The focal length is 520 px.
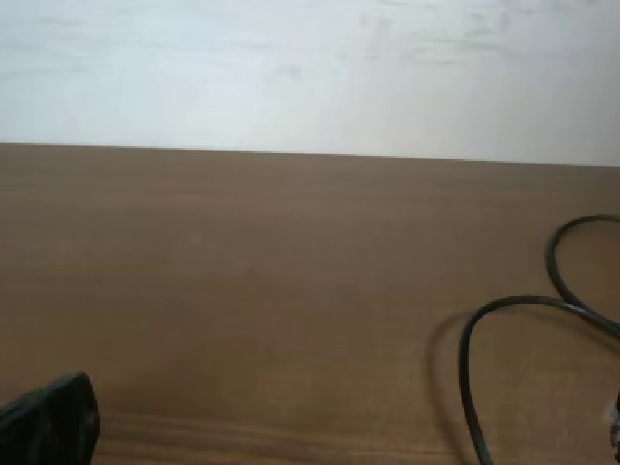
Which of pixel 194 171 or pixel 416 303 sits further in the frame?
pixel 194 171

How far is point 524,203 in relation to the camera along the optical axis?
0.521 m

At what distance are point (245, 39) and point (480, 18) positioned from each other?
25.7cm

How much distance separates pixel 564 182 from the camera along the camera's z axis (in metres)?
0.561

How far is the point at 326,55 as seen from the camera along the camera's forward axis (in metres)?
0.581

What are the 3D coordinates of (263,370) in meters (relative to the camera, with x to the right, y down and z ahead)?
(-0.029, 0.087, 0.336)

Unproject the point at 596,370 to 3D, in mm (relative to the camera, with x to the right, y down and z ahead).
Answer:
(186, 90, 324)

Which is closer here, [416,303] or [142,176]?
[416,303]

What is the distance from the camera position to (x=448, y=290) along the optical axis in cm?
40.2

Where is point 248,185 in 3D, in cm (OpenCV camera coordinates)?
(-6.4, -5.0, 56.9)

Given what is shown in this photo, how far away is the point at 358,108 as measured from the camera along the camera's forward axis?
0.606 meters

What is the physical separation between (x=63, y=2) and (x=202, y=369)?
1.521 feet

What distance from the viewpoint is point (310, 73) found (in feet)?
1.944

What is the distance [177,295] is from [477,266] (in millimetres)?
242

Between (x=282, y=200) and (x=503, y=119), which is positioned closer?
(x=282, y=200)

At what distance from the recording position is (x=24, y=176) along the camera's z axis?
59.7 centimetres

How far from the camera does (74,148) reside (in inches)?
26.23

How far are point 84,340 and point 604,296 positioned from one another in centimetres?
38.2

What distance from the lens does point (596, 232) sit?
47.1 cm

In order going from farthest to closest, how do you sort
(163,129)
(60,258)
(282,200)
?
(163,129) → (282,200) → (60,258)

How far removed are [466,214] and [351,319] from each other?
0.638ft

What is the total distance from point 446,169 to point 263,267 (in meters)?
0.273

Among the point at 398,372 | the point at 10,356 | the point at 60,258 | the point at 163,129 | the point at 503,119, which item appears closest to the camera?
the point at 398,372
